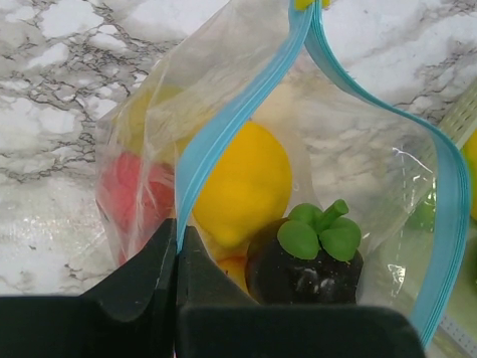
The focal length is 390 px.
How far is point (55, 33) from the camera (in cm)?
37.2
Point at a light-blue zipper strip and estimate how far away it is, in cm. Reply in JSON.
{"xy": [202, 155], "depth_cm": 13.2}
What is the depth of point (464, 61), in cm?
43.6
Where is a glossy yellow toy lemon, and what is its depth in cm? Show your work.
Pixel: (246, 191)
Opposite edges: (215, 241), (279, 144)
Apparent size = √((279 − 215)² + (241 − 144)²) = 116 px
True size ≈ 7.4 cm
Depth = focal length × true size / apparent size = 390 × 7.4 / 116 = 24.9 cm
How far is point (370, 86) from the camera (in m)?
0.412
